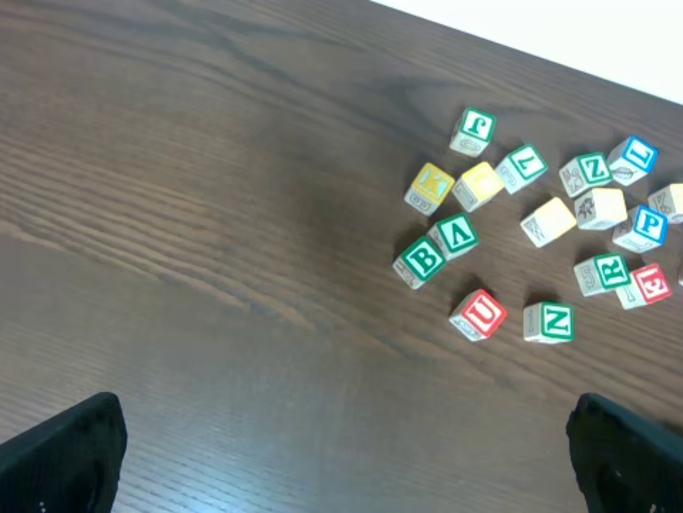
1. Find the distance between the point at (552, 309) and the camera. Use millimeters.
That's 385 mm.
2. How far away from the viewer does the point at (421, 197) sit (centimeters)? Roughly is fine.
Roughly 41 cm.
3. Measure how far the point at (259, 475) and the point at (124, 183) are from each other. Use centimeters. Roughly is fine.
Just about 27 cm.
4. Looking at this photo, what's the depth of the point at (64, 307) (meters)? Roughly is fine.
Somewhere near 0.37 m.
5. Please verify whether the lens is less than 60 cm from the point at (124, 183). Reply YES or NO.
YES.
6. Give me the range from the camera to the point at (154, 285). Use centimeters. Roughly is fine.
Estimated at 39 cm.
